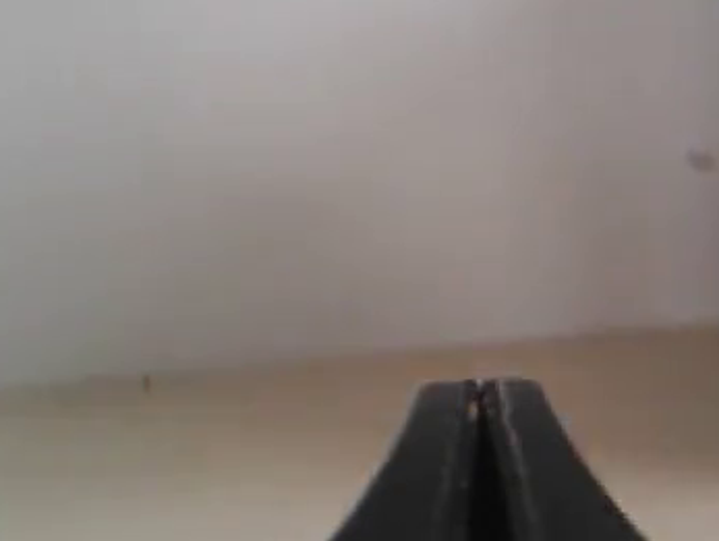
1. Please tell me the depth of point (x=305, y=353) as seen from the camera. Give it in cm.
74.4
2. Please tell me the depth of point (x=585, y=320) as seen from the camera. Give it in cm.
71.2
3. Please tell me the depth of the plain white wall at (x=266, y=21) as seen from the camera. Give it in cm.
65.9
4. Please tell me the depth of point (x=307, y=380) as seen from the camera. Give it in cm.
71.4
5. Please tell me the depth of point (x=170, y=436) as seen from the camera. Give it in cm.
66.9
